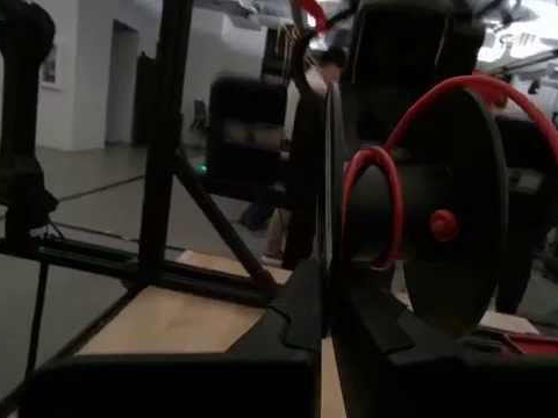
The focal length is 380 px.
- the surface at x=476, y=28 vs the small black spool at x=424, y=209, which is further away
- The surface at x=476, y=28.
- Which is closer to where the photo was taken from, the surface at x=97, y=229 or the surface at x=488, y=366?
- The surface at x=488, y=366.
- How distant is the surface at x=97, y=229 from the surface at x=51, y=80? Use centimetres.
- 305.3 centimetres.
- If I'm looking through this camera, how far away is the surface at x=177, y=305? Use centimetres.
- 59.7 centimetres.
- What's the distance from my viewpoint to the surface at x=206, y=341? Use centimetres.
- 52.2 centimetres.
